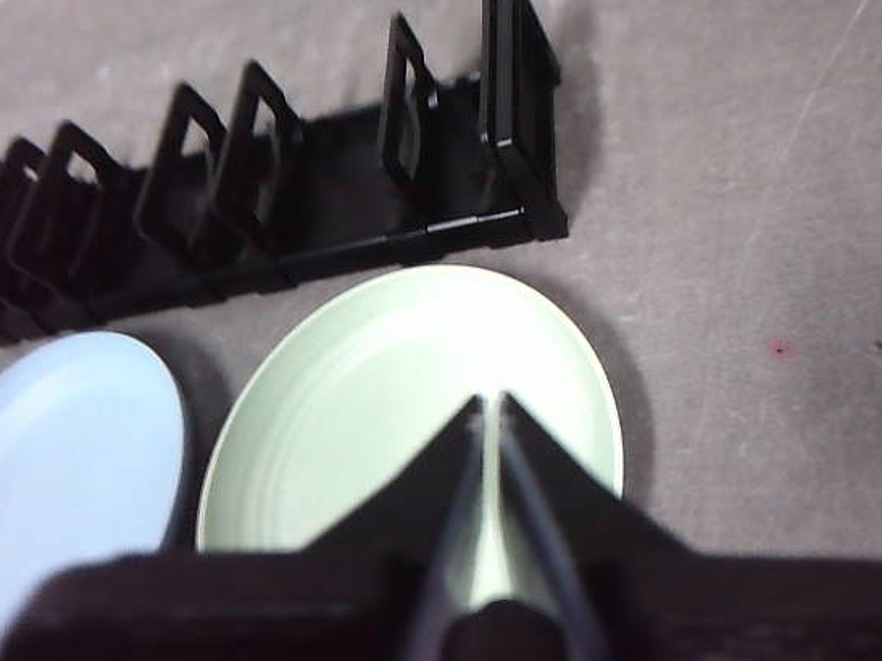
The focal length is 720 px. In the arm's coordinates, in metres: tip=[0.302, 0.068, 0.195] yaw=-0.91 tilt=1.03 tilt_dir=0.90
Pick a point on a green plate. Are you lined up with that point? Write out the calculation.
Green plate: pixel (411, 410)
Spot straight below the gripper: (660, 606)
Error right in the picture ≈ -0.109 m
Error up in the picture ≈ 0.094 m
Picture right, in the arm's axes = (cos(yaw), sin(yaw)) = (cos(-0.91), sin(-0.91)) = (0.614, -0.790)
Picture up, in the arm's axes = (-sin(yaw), cos(yaw)) = (0.790, 0.614)
Move = error right × picture right + error up × picture up = -0.109 × (0.614, -0.790) + 0.094 × (0.790, 0.614) = (0.007, 0.144) m
Goal = tip + move = (0.302, 0.068) + (0.007, 0.144) = (0.309, 0.212) m
Distance to move = √(0.007² + 0.144²) = 0.144 m
Lined up (within 0.02 m)? 0.144 ≥ 0.02, so no
